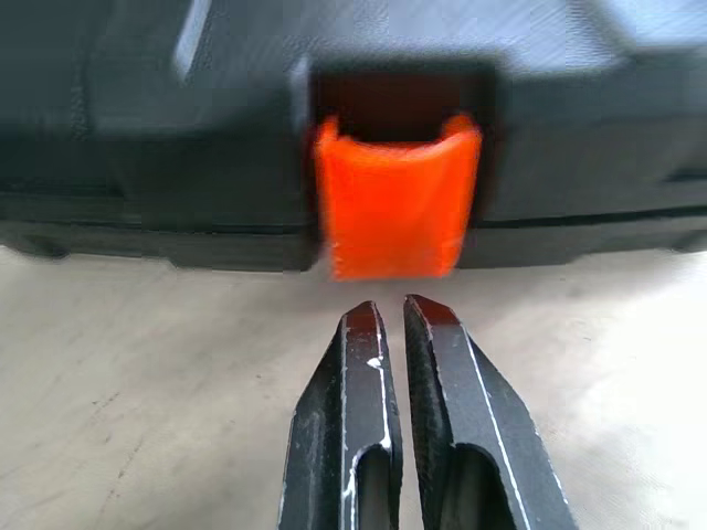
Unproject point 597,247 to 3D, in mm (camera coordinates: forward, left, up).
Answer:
(114, -66, 5)

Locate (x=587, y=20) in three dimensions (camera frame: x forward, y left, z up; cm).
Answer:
(7.4, -4.1, 4.2)

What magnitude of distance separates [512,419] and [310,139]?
56mm

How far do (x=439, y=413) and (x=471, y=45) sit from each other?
59 millimetres

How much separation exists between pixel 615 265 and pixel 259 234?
9.4cm

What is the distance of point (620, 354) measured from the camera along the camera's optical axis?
106 mm

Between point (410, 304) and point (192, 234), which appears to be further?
point (192, 234)

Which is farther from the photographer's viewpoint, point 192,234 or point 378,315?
point 192,234

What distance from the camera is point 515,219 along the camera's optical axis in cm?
9.9

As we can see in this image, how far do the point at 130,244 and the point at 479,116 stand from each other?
0.094 metres

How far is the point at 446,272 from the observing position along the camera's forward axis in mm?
101

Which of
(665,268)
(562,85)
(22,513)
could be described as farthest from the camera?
(665,268)

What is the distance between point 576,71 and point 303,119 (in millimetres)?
46

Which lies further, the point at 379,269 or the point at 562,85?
the point at 379,269

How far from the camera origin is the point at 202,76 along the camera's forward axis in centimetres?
7.4

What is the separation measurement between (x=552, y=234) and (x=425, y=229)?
0.040 m

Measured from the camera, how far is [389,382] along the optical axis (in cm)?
6.8

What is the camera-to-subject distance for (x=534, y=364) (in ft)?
0.340

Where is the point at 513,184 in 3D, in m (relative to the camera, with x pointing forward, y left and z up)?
(0.086, -0.033, 0.016)

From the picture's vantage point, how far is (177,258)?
12.0cm

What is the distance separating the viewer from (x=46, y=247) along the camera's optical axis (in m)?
0.122

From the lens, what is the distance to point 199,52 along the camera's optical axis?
76 millimetres

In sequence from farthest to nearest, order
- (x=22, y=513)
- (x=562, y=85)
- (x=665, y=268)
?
1. (x=665, y=268)
2. (x=22, y=513)
3. (x=562, y=85)
